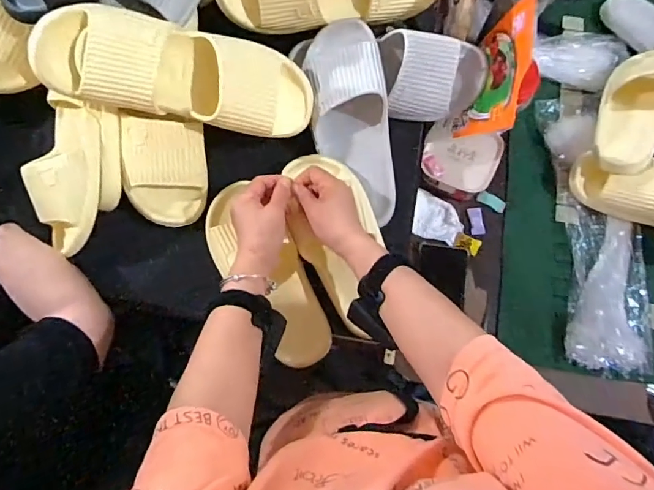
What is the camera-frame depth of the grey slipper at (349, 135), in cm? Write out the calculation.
Edge pixels: (346, 19), (380, 227)
Actual size across the line of sight ≈ 27.7 cm
Size in pixels = √((380 − 346)² + (227 − 19)²) = 211 px
Focal length ≈ 460 px
Distance from the camera = focal length × actual size ÷ size in pixels = 460 × 27.7 ÷ 211 = 60.4 cm
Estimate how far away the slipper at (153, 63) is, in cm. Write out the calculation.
Edge pixels: (29, 36), (312, 104)
Actual size across the line of sight ≈ 34.0 cm
Size in pixels = √((312 − 29)² + (104 − 36)²) = 291 px
Distance from the camera = focal length × actual size ÷ size in pixels = 460 × 34.0 ÷ 291 = 53.7 cm
